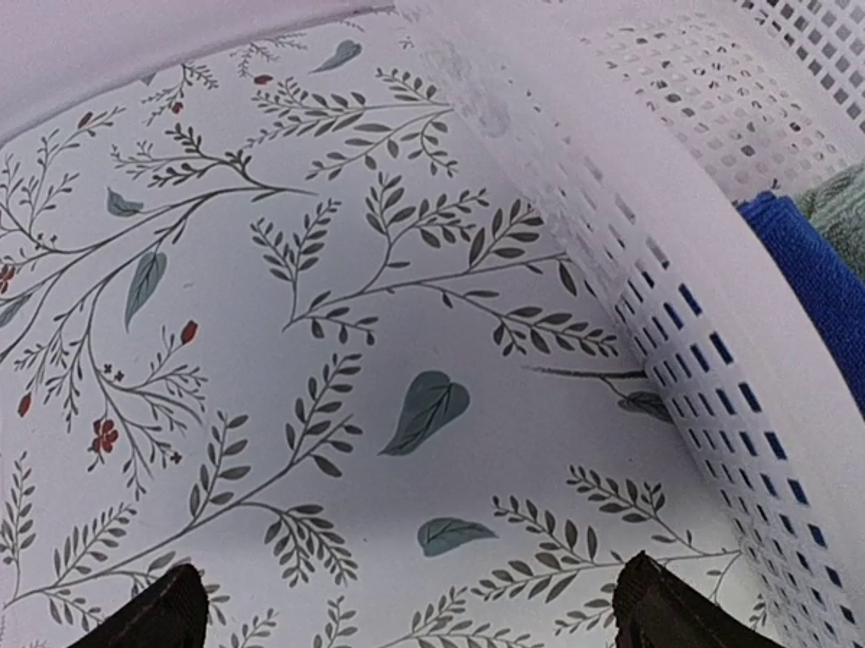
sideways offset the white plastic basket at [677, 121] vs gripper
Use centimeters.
12.0 right
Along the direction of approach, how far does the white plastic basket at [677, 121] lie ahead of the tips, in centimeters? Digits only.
14.1
